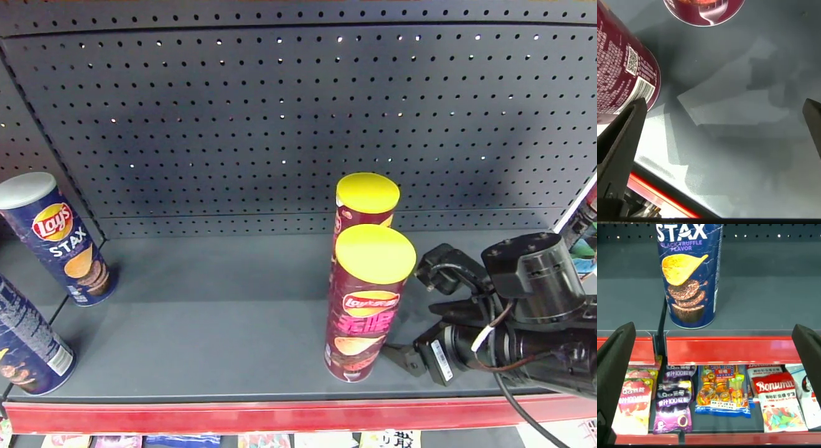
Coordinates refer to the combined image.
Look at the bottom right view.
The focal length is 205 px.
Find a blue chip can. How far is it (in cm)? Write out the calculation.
Location: (687, 274)
Opposite edges: (663, 276), (718, 276)
Apparent size = 718 − 663 = 55 px
True size ≈ 6.4 cm
Depth = focal length × true size / apparent size = 205 × 6.4 / 55 = 23.9 cm
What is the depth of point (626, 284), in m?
0.363
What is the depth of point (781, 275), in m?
0.374
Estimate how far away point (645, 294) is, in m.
0.341
